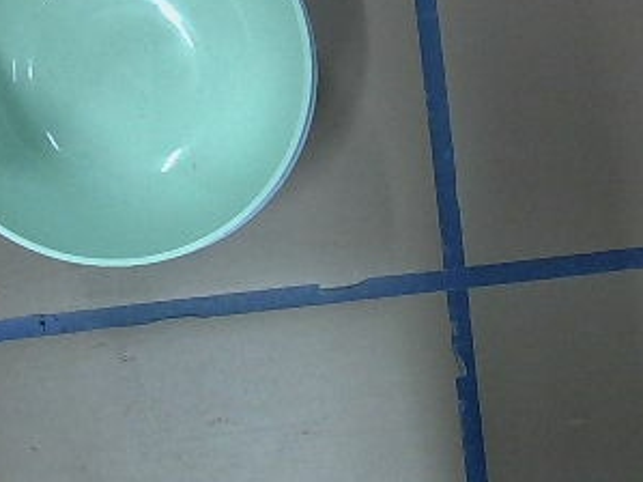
please estimate depth for the blue bowl @ (297,125)
Round it.
approximately 39 centimeters
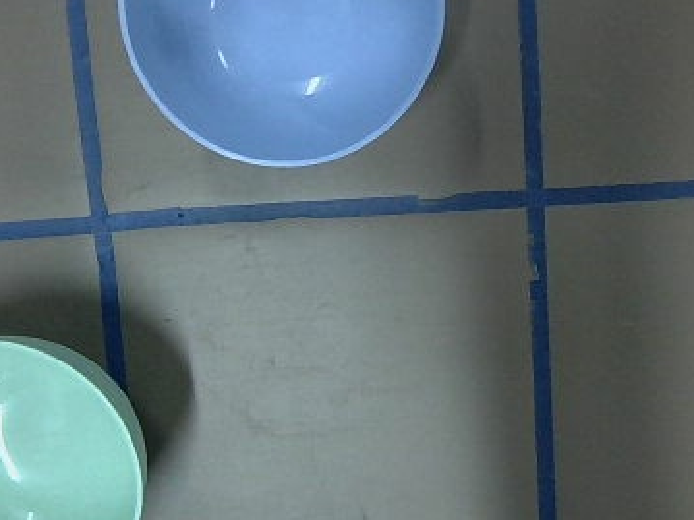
please estimate depth for the spot at pixel (675,238)
Round it.
approximately 49 centimeters
